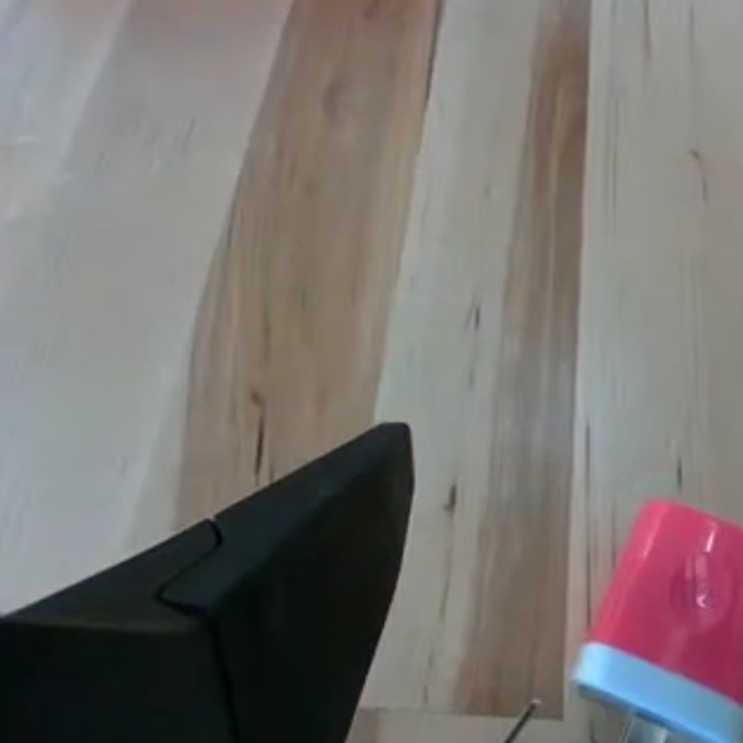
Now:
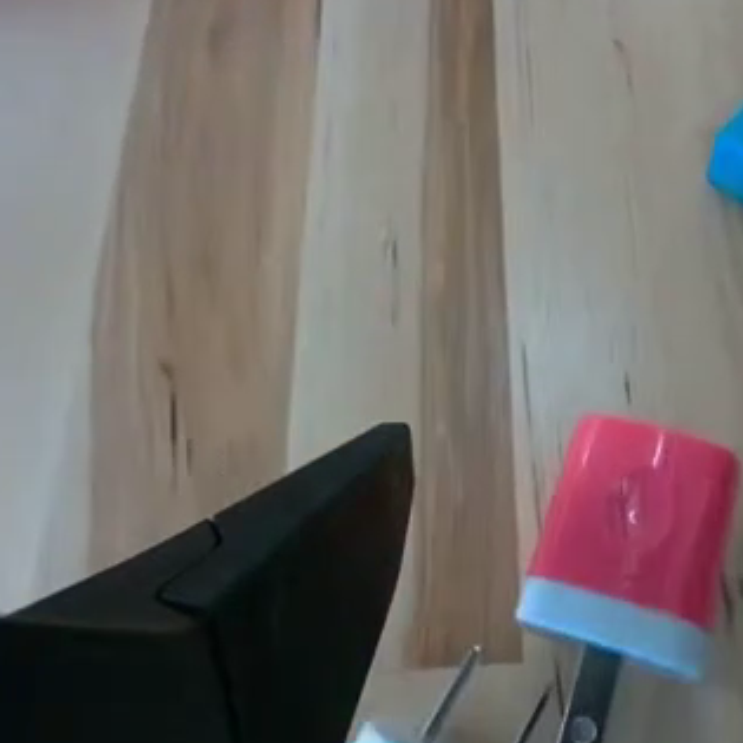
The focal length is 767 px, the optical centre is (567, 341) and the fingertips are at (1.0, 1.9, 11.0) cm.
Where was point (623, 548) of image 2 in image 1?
[673, 625]
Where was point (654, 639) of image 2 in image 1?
[699, 714]
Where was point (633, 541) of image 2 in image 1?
[690, 621]
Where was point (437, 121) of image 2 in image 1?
[527, 205]
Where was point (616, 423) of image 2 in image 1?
[680, 509]
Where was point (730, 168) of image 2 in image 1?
out of view
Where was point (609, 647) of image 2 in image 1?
[658, 716]
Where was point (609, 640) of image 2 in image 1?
[660, 710]
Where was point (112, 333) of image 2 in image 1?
[210, 351]
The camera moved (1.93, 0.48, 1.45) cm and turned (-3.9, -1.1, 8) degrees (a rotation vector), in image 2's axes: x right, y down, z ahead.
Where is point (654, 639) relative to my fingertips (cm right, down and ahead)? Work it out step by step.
In image 1: (699, 714)
Lens distortion: small
With the camera's turn undone = (699, 714) rotated by (3.9, 1.1, -8) degrees = (756, 631)
Disparity in x = 756 - 654 = 102 px
Pixels from centre = 756 - 567 = 189 px
Depth = (focal length * move right - pixels from centre * move ahead) / disparity = (767 * 1.93 - 189 * 1.45) / 102 = (1480.31 - 274.05) / 102 = 1206.26 / 102 = 11.8 cm
Right of the camera = (x - centre x) * depth / focal length = (654 - 567) * 11.8 / 767 = 1.3 cm
Down from the camera = (y - centre y) * depth / focal length = (639 - 341) * 11.8 / 767 = 4.6 cm
From the fingertips = (right, down, depth) - fingertips = (1.3, 4.6, 11.8) - (1.0, 1.9, 11.0) = (0.3, 2.7, 0.8) cm
If I closed now, would that point be between the fingertips? no
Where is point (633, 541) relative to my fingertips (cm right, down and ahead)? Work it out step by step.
In image 1: (690, 621)
Lens distortion: small
With the camera's turn undone = (690, 621) rotated by (3.9, 1.1, -8) degrees = (736, 544)
Disparity in x = 736 - 633 = 103 px
Pixels from centre = 736 - 567 = 169 px
Depth = (focal length * move right - pixels from centre * move ahead) / disparity = (767 * 1.93 - 169 * 1.45) / 103 = (1480.31 - 245.05) / 103 = 1235.26 / 103 = 12.0 cm
Right of the camera = (x - centre x) * depth / focal length = (633 - 567) * 12.0 / 767 = 1.0 cm
Down from the camera = (y - centre y) * depth / focal length = (541 - 341) * 12.0 / 767 = 3.1 cm
From the fingertips = (right, down, depth) - fingertips = (1.0, 3.1, 12.0) - (1.0, 1.9, 11.0) = (0.0, 1.2, 1.0) cm
If I closed now, would that point be between the fingertips? maybe
